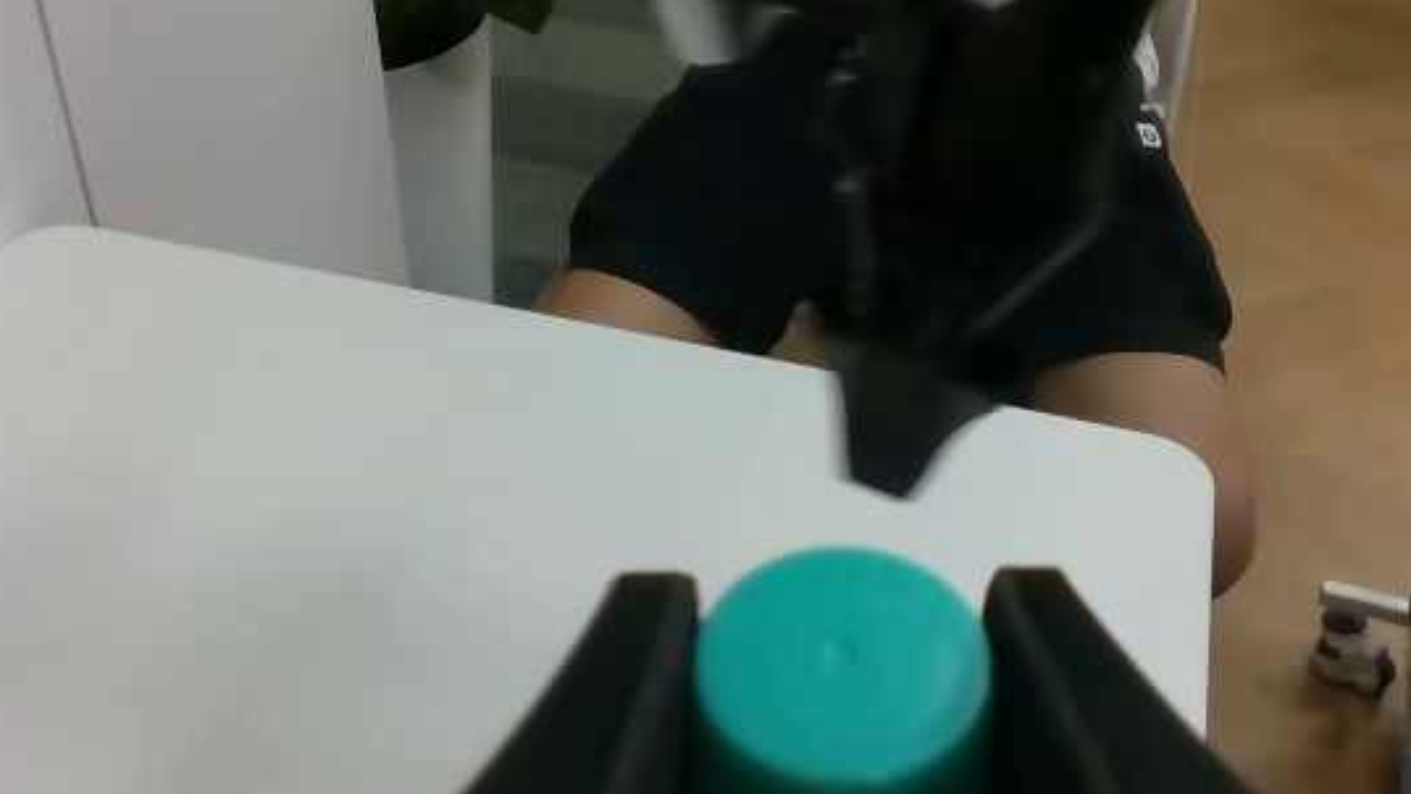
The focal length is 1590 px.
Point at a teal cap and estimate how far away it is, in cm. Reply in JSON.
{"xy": [844, 674], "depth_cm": 10.4}
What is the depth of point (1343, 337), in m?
1.970
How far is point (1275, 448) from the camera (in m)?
1.782
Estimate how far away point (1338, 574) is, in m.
1.620
